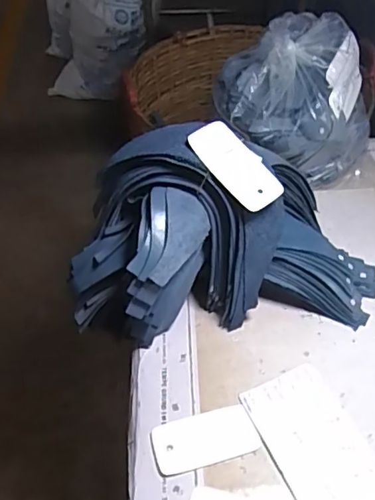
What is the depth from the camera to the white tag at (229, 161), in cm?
52.7
